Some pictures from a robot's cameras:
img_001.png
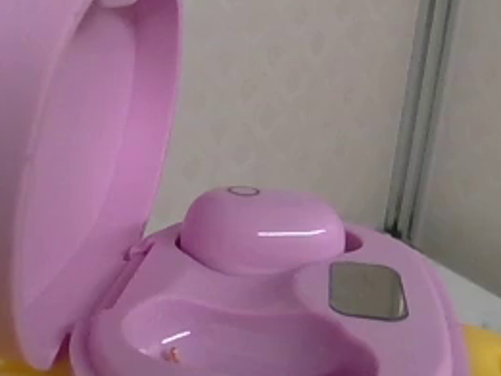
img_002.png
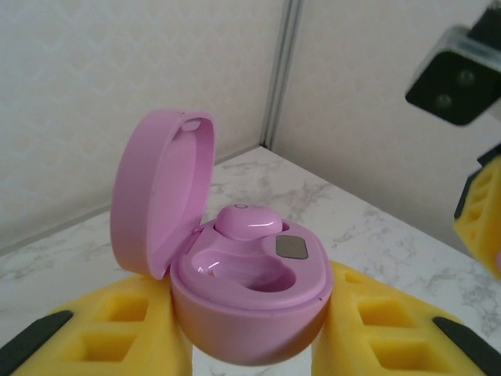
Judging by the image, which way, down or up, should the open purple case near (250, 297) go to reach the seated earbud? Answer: up
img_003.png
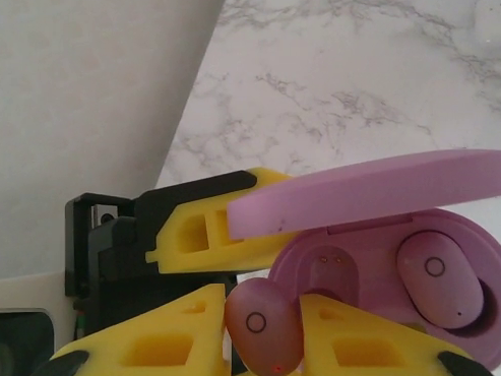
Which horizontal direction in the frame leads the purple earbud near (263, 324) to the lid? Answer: right
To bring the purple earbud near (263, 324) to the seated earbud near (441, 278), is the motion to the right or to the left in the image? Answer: right
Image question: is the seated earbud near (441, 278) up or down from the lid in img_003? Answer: down
